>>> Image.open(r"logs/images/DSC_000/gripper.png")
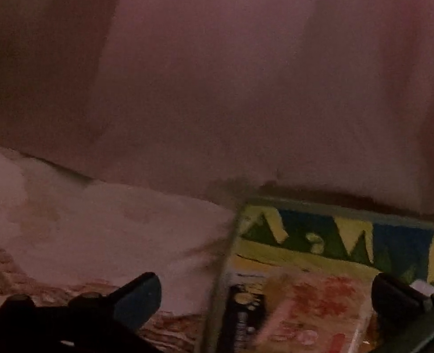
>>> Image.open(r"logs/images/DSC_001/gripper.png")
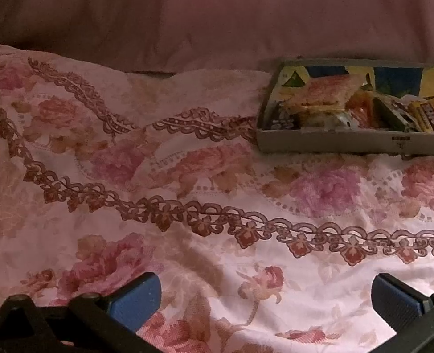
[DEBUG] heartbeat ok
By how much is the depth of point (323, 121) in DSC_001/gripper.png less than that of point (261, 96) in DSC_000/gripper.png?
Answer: 0.143 m
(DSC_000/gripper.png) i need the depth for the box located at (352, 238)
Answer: About 0.398 m
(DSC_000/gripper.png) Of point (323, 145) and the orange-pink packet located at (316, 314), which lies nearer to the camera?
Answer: The orange-pink packet located at (316, 314)
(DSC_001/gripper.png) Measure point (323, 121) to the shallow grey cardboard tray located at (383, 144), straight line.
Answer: About 0.079 m
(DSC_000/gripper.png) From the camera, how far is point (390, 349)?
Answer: About 0.061 m
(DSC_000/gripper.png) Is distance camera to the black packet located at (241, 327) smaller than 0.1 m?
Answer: No
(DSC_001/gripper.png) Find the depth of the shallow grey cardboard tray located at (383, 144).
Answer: About 0.369 m
